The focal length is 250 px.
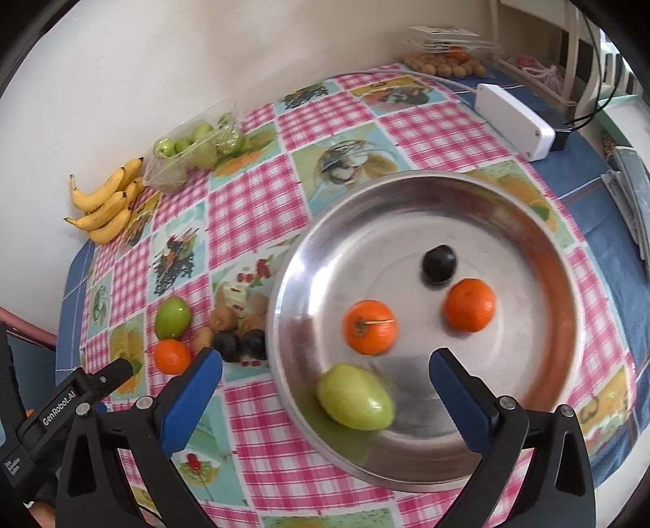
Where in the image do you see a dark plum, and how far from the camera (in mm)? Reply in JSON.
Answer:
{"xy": [439, 263], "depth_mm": 162}

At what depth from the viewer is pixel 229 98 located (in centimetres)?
34.4

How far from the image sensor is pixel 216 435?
184mm

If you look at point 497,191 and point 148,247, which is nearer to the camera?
point 497,191

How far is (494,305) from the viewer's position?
136 mm

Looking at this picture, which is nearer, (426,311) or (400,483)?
(400,483)

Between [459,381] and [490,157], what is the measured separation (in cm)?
25.0

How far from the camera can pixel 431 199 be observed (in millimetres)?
191

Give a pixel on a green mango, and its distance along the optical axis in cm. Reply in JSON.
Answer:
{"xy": [356, 397], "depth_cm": 13.9}

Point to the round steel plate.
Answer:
[540, 260]

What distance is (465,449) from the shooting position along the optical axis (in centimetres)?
12.1

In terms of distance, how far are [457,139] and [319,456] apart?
0.343 meters

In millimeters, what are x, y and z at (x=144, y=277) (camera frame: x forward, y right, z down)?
(297, -265, -2)

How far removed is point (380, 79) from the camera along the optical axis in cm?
31.4

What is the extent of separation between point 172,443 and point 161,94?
1.703 ft

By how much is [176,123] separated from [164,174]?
15.6 centimetres

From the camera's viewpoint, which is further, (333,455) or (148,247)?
(148,247)

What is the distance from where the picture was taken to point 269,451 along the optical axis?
0.548 ft

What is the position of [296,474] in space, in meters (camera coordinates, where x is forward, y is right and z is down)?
(0.154, -0.022, 0.156)

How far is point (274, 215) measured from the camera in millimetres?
255
